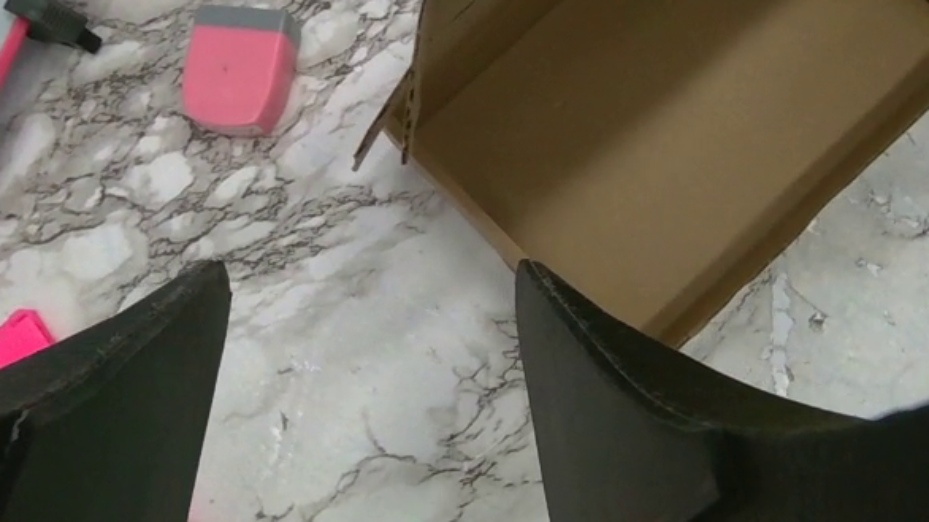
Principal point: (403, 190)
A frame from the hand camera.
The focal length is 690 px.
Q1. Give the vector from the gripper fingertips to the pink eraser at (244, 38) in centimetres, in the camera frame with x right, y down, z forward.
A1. -5.9, -8.2, 13.8

